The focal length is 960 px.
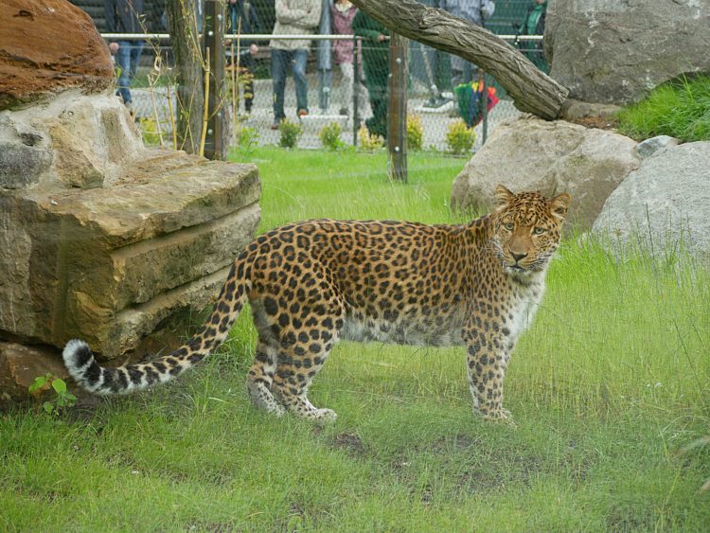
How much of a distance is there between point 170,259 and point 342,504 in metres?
1.71

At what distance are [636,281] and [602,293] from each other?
262mm

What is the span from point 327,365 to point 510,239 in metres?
1.56

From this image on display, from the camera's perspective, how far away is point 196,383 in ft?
18.6

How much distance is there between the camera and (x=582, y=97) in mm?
9711

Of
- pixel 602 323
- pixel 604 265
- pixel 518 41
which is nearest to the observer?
pixel 602 323

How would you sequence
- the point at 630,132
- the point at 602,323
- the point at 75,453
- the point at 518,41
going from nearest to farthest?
the point at 75,453
the point at 602,323
the point at 630,132
the point at 518,41

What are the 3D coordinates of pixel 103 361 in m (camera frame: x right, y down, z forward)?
(-1.31, 0.50, 5.04)

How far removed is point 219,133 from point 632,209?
13.6 feet

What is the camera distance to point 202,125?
8906mm

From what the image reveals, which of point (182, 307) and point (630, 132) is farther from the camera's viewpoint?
point (630, 132)

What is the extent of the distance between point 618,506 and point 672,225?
3.83 m

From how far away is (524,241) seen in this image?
5.29 metres

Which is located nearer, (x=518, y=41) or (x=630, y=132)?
(x=630, y=132)

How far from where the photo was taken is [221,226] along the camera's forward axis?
579 cm

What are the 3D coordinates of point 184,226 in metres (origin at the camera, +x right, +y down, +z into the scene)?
(-0.95, -0.22, 5.36)

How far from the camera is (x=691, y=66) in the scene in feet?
29.9

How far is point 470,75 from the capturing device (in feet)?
55.1

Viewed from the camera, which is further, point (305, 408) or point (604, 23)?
point (604, 23)

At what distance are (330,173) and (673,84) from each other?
485 centimetres

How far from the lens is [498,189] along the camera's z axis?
5.54 m

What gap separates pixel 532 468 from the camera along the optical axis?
4.75m

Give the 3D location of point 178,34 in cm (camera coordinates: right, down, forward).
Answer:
(-156, -205, 854)
